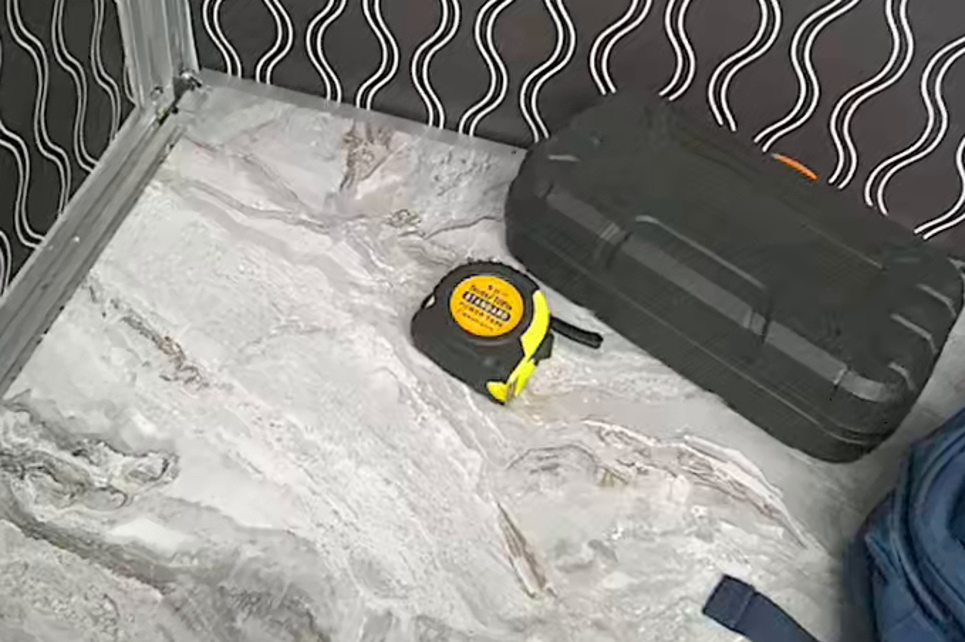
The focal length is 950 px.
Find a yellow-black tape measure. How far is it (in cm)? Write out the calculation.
Pixel: (482, 327)
Edges: (461, 381), (540, 289)
Size in the image = √((540 − 461)² + (381 − 289)²) = 121 px
True size ≈ 7.1 cm
Depth = focal length × true size ÷ size in the image = 950 × 7.1 ÷ 121 = 55.7 cm
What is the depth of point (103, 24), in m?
0.639
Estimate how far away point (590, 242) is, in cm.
56.5
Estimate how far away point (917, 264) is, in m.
0.549
